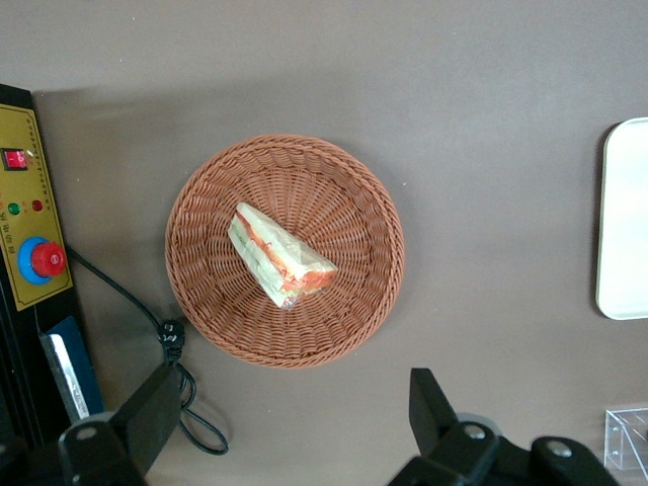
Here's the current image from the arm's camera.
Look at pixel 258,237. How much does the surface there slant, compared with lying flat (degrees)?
45
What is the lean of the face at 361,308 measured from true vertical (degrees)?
31
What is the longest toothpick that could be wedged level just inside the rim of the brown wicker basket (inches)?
10.7
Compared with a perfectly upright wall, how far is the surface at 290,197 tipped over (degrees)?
86
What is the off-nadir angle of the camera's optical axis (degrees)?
11
